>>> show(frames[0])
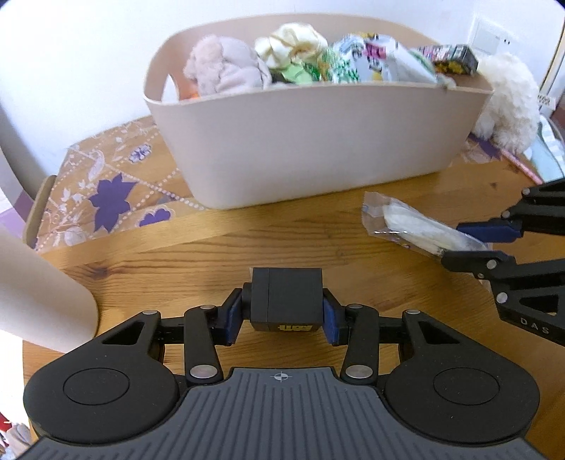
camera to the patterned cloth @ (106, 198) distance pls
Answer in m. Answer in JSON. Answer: {"estimate_m": 0.232}
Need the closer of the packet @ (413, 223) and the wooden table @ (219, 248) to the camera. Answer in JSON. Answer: {"estimate": "packet"}
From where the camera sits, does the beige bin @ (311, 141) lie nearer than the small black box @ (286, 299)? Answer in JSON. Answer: {"estimate": false}
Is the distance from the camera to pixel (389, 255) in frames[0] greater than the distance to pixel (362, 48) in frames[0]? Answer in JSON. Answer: {"estimate": true}
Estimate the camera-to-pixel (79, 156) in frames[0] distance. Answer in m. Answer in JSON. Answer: {"estimate_m": 0.262}
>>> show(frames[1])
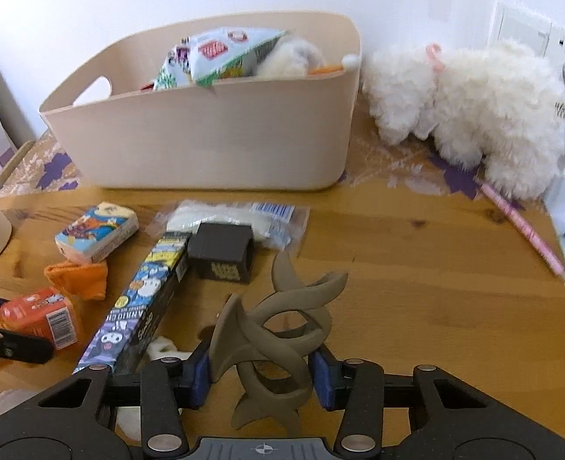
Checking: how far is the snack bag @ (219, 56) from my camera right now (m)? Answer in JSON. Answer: {"estimate_m": 0.209}
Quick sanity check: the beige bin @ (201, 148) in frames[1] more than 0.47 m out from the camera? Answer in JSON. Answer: {"estimate": false}
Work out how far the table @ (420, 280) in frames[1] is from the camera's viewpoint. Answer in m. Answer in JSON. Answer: {"estimate_m": 0.230}
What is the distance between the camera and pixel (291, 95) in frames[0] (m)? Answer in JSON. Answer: {"estimate_m": 0.123}
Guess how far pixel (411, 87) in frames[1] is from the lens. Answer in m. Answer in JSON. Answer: {"estimate_m": 0.291}
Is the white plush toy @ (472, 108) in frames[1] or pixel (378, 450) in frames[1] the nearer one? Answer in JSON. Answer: {"estimate": "pixel (378, 450) in frames[1]"}
